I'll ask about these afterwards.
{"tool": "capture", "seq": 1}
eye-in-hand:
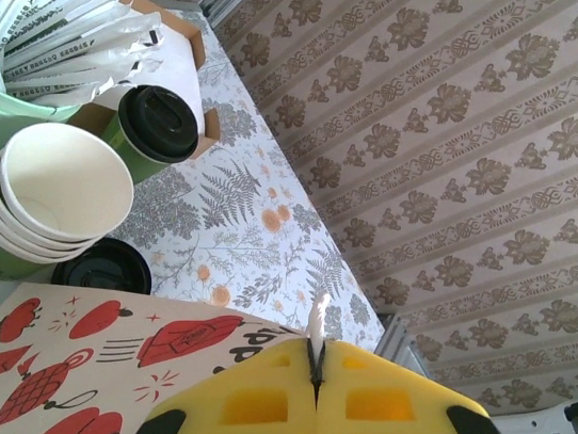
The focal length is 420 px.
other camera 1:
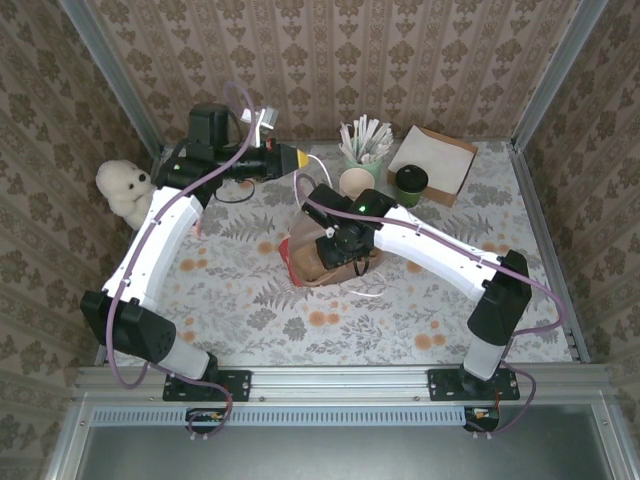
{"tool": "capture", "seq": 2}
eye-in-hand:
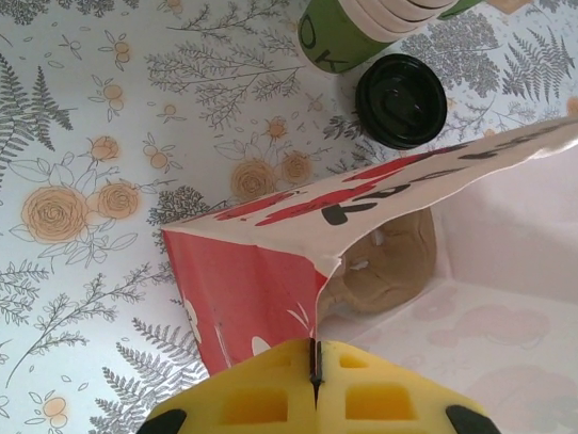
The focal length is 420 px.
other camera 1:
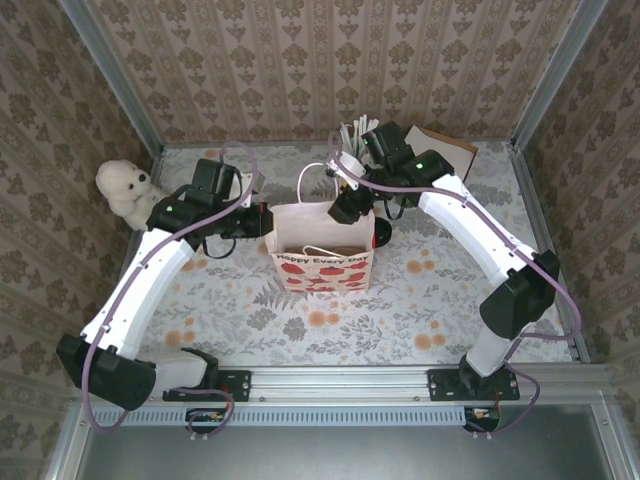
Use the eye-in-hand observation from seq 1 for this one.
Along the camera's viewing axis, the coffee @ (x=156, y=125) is 42 cm out.
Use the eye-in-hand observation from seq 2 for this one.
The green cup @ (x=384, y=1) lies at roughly 26 cm from the camera.
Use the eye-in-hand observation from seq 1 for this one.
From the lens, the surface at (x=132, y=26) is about 33 cm away.
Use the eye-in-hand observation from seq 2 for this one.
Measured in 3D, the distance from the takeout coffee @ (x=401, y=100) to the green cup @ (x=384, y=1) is 15 cm.
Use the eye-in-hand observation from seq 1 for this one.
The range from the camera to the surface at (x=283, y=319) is 62 cm.
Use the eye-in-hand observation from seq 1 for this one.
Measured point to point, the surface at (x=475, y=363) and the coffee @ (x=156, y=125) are 75 cm apart.
